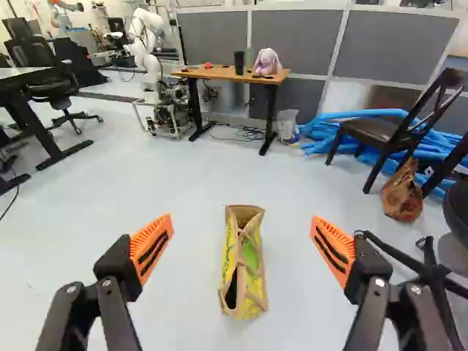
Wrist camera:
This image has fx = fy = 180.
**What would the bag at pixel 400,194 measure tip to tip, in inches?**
Roughly 14.4 inches

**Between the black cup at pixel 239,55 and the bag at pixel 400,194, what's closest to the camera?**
The bag

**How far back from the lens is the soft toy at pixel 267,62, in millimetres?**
Roughly 1429 millimetres

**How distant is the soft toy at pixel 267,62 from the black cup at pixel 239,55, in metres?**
Roughly 0.233 metres

